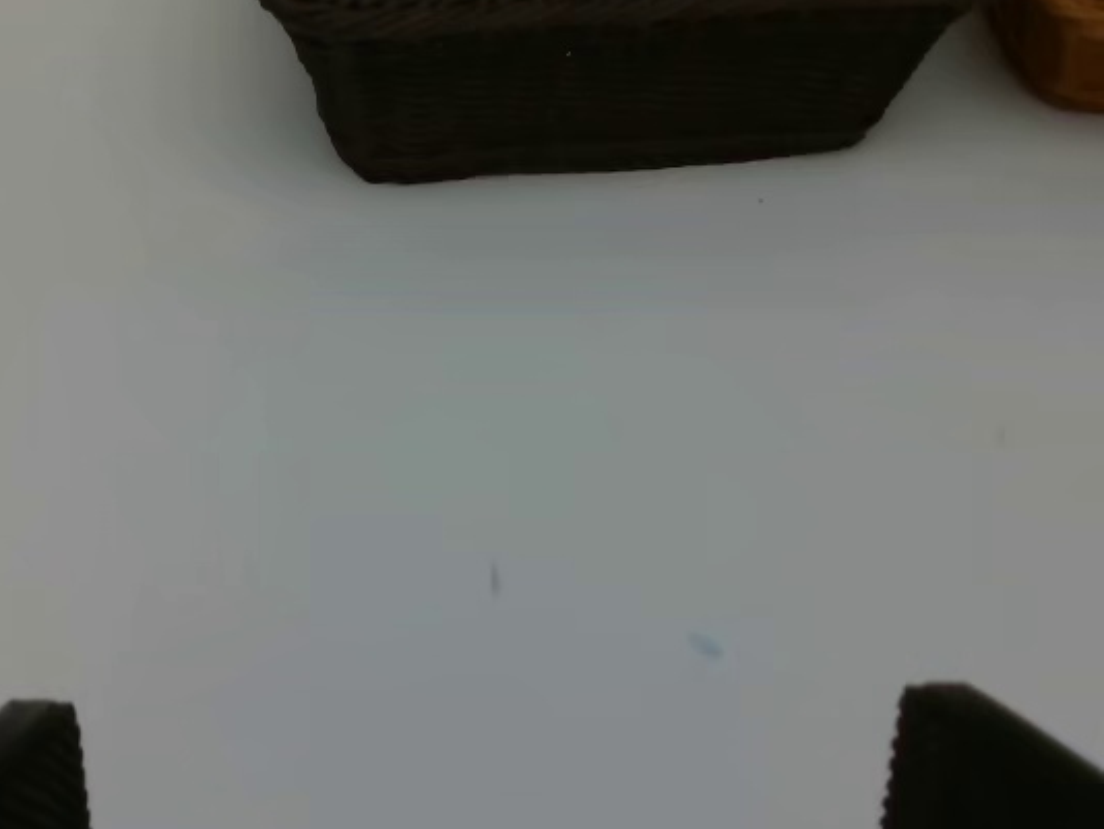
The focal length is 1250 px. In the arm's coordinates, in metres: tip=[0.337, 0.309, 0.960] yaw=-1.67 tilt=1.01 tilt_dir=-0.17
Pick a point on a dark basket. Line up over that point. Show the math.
Dark basket: pixel (610, 48)
Spot straight below the gripper: below the picture
Offset right in the picture ≈ 0.079 m
Offset up in the picture ≈ 0.341 m
Picture right, in the arm's axes = (cos(yaw), sin(yaw)) = (cos(-1.67), sin(-1.67)) = (-0.099, -0.995)
Picture up, in the arm's axes = (-sin(yaw), cos(yaw)) = (0.995, -0.099)
Move = offset right · picture right + offset up · picture up = 0.079 · (-0.099, -0.995) + 0.341 · (0.995, -0.099) = (0.331, -0.112) m
Target = tip + move = (0.337, 0.309) + (0.331, -0.112) = (0.668, 0.197) m
Distance to move = √(0.331² + (-0.112)²) = 0.349 m
Lined up already (within 0.02 m)? 0.349 ≥ 0.02, so no
